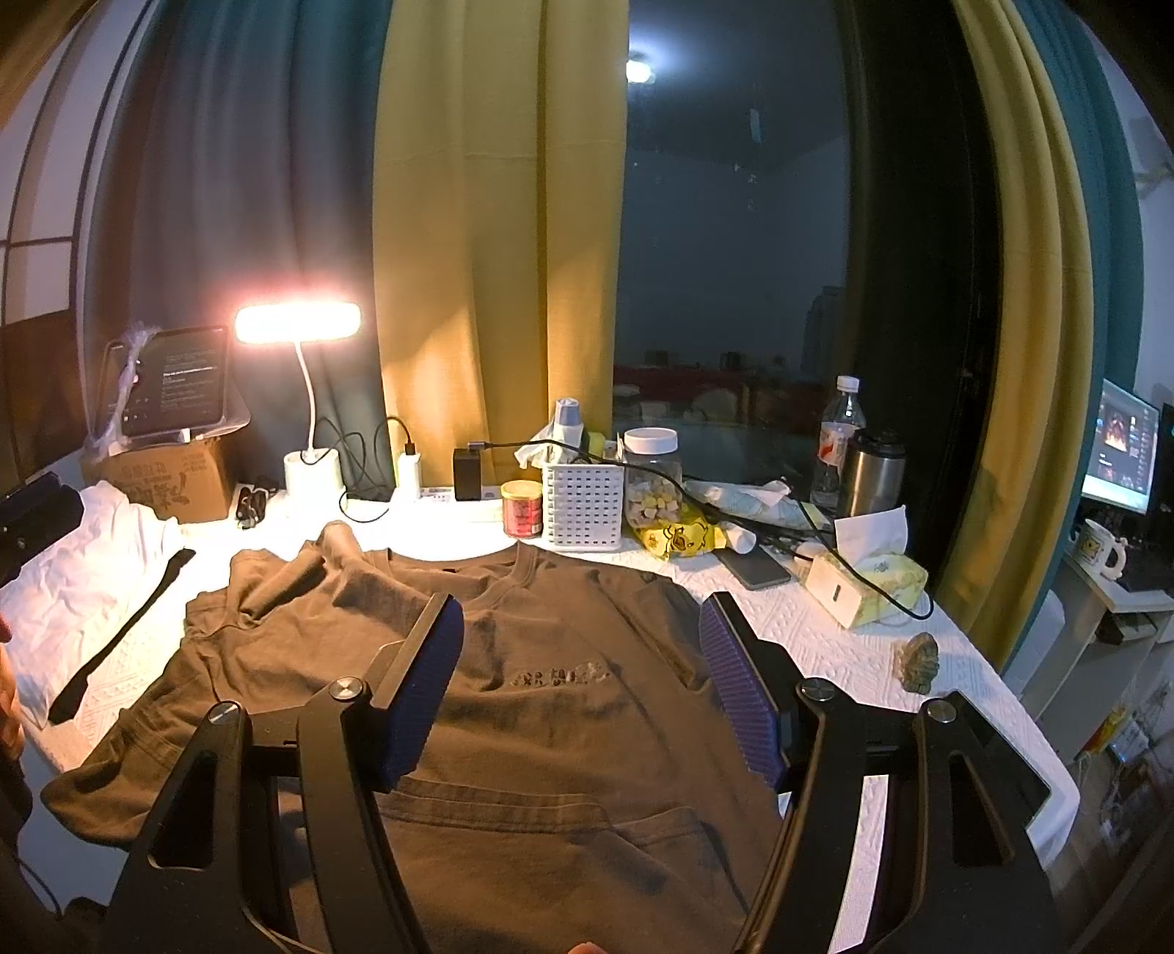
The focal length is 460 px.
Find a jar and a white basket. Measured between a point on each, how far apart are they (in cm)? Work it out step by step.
Jar: at (654, 501), depth ~ 54.1 cm
White basket: at (580, 494), depth ~ 53.1 cm
Offset in the image plane ~ 8.8 cm
Depth offset = 54.1 - 53.1 = 1.0 cm
Distance = sqrt(offset in the image plane**2 + depth offset**2) = sqrt(8.8**2 + 1.0**2) = 8.9 cm
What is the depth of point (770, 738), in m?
0.064
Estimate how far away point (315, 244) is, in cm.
46.7
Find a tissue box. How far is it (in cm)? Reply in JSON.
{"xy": [845, 597], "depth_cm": 40.0}
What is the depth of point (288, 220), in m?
0.437
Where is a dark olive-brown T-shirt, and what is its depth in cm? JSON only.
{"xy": [580, 796], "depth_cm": 24.1}
